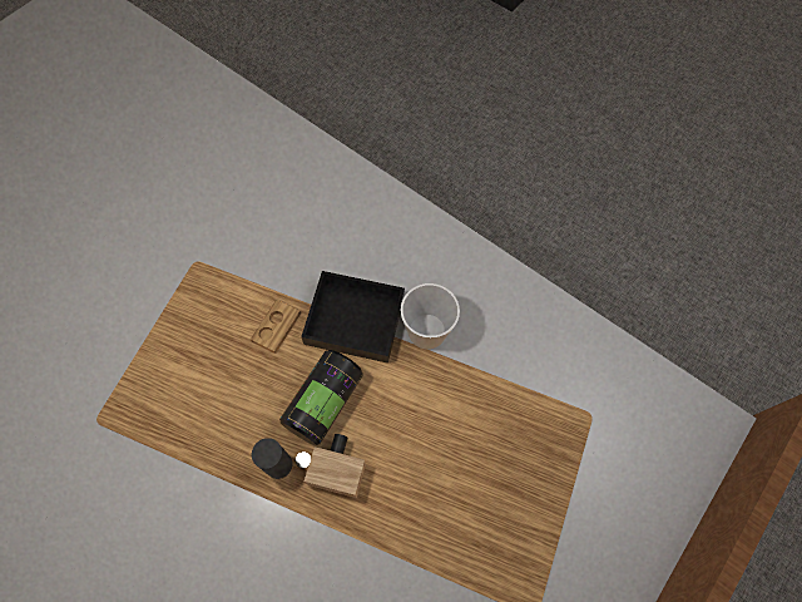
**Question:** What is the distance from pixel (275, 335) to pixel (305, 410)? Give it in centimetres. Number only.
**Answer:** 15.4

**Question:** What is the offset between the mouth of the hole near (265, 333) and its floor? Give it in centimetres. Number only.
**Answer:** 0.8

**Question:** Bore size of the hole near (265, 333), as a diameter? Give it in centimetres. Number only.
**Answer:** 2.2

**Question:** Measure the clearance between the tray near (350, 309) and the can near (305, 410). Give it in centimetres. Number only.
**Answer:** 1.4

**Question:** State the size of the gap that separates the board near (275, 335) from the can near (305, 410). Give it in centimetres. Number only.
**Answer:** 7.5

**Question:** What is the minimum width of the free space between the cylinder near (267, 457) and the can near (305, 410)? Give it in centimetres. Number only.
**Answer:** 2.7

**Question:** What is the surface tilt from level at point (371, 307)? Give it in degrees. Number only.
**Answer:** 0

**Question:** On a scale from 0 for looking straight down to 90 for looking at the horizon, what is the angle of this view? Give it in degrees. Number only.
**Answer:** 24

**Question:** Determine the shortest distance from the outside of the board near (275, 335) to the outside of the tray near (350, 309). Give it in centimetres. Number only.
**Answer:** 1.9

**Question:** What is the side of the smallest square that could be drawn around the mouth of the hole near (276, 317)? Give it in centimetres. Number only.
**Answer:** 2.2

